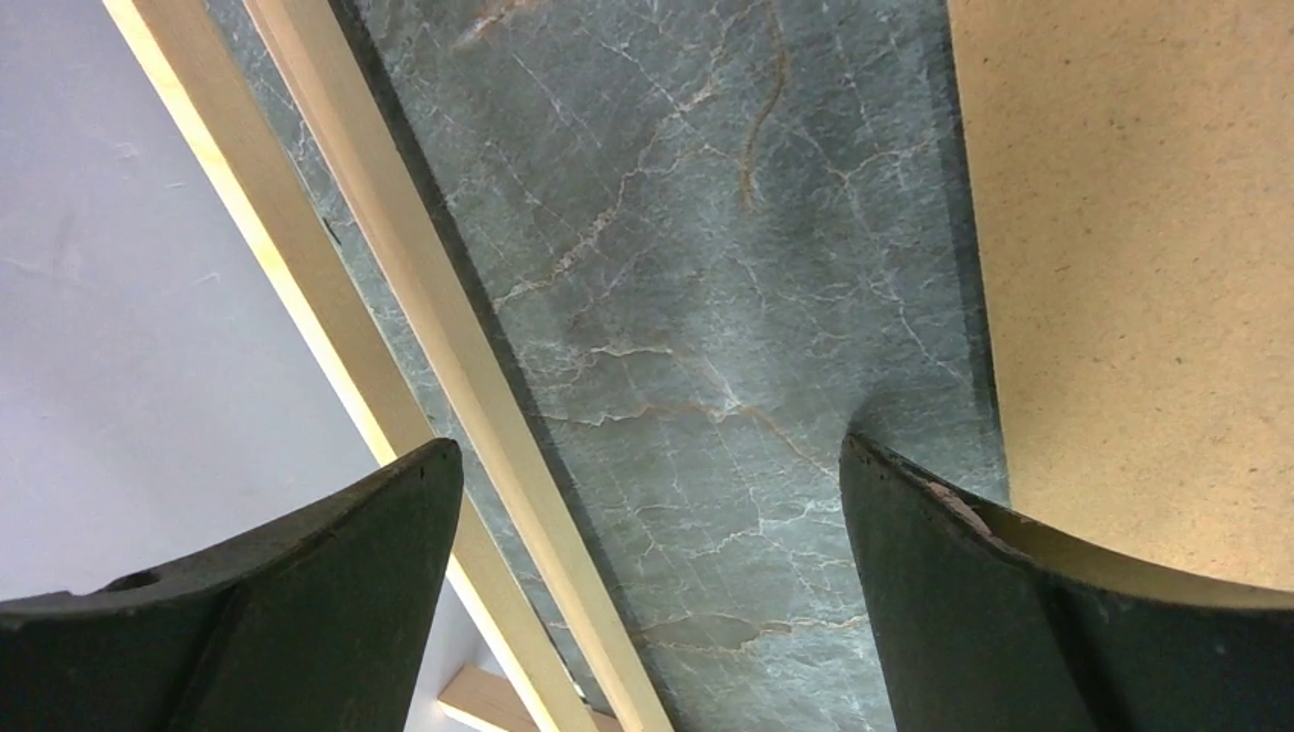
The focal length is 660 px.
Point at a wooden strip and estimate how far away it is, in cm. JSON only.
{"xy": [402, 229], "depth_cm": 16.9}
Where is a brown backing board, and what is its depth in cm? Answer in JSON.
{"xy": [1129, 99], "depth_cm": 9.3}
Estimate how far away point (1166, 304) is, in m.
0.103
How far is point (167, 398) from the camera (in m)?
0.226
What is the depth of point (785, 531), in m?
0.175
